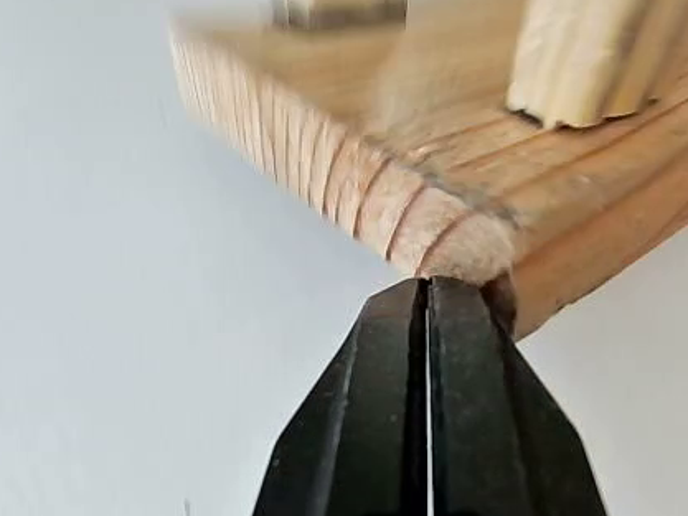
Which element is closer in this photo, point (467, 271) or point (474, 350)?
point (474, 350)

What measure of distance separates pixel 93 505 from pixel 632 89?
0.161m

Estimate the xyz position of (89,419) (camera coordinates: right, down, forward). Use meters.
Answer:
(-0.064, 0.041, 0.139)

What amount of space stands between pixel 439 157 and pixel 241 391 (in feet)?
0.290

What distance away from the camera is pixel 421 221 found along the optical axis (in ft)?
0.317

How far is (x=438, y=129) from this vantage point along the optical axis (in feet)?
0.357

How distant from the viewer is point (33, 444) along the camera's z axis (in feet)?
0.439

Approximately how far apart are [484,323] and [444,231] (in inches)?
0.98

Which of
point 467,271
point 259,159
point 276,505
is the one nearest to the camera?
point 276,505

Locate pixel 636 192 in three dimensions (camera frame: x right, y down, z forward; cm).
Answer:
(6.4, -1.4, 10.2)

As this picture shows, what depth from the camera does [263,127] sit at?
12.5cm

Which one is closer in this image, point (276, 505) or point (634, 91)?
point (276, 505)

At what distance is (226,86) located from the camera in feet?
0.426

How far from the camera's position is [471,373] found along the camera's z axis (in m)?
0.065

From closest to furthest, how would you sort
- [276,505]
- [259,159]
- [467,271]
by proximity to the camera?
1. [276,505]
2. [467,271]
3. [259,159]

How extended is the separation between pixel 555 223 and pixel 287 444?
0.061m

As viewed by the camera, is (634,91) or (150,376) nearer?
(634,91)

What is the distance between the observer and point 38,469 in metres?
0.131

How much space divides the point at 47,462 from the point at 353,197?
99 millimetres

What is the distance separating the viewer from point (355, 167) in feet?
0.347

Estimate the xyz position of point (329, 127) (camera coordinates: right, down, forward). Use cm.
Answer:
(-0.3, -2.8, 10.8)

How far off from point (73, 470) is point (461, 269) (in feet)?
0.352

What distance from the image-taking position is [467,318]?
0.074 metres
